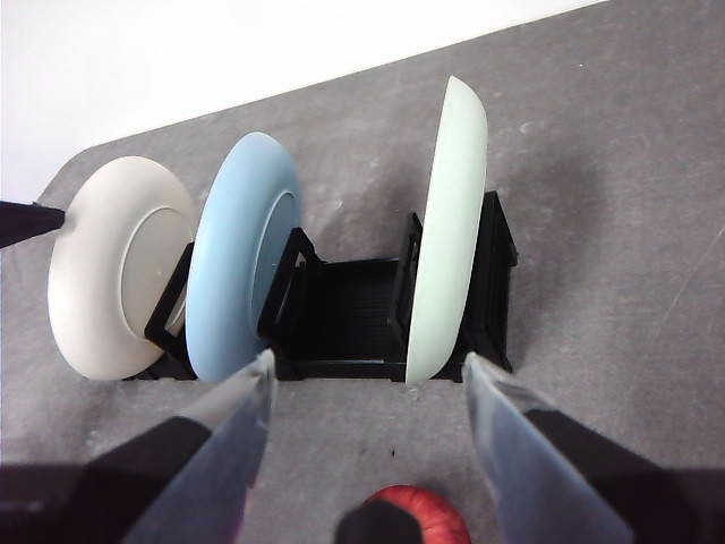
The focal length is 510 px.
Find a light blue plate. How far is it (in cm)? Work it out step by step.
Position in the image: (250, 215)
Edge pixels: (204, 380), (273, 139)
Apparent size = sqrt((273 - 204)^2 + (380 - 139)^2) = 251 px
Real size ≈ 18.3 cm
Distance = focal length * real size / apparent size = 510 * 18.3 / 251 = 37.2 cm
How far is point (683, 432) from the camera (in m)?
0.308
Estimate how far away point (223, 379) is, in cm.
37.9
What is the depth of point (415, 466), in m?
0.363
